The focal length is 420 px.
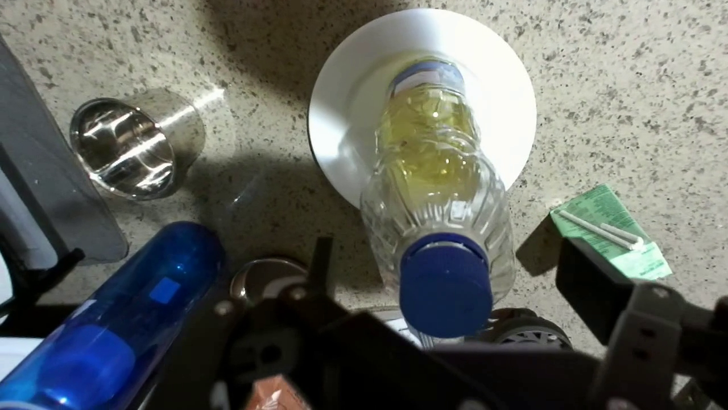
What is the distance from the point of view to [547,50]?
1.257 feet

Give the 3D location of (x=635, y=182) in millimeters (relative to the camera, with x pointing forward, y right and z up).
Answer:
(430, 276, 24)

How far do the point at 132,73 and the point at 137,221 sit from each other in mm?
194

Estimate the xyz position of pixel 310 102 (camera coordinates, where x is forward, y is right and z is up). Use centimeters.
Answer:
(41.9, -5.6, 10.3)

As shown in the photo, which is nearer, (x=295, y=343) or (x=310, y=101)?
(x=295, y=343)

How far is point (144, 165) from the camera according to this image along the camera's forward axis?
439mm

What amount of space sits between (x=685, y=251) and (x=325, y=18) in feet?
1.493

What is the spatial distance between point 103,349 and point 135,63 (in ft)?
0.947

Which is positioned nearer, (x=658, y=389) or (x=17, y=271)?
(x=658, y=389)

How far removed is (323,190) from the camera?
1.586 feet

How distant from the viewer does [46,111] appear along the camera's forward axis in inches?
18.98

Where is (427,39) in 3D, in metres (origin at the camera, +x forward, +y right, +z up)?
(0.381, 0.055, 0.152)

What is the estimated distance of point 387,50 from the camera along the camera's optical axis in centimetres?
39.1

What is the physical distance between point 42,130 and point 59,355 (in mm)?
282

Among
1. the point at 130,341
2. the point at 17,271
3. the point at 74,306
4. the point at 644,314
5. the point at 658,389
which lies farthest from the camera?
the point at 74,306

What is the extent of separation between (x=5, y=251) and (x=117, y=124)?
271mm

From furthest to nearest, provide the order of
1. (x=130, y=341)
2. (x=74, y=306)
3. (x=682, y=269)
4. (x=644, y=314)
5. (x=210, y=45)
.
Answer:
(x=74, y=306), (x=682, y=269), (x=210, y=45), (x=130, y=341), (x=644, y=314)

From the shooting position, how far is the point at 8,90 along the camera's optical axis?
474mm

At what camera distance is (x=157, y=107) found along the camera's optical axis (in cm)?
40.8

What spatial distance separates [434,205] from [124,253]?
52.1 cm

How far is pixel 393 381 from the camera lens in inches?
3.07

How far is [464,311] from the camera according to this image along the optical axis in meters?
0.170

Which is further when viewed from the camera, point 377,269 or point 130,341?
point 377,269
